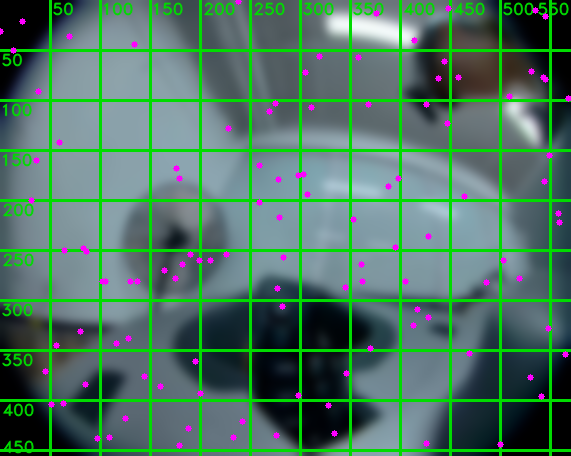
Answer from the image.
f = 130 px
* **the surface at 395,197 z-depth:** 927 millimeters
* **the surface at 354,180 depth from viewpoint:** 1049 millimeters
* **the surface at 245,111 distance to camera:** 1388 millimeters
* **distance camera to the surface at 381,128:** 1197 millimeters
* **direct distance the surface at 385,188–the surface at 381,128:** 959 millimeters
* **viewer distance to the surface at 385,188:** 967 millimeters
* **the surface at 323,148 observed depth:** 1202 millimeters
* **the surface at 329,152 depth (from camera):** 1194 millimeters
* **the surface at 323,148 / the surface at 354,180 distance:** 472 millimeters
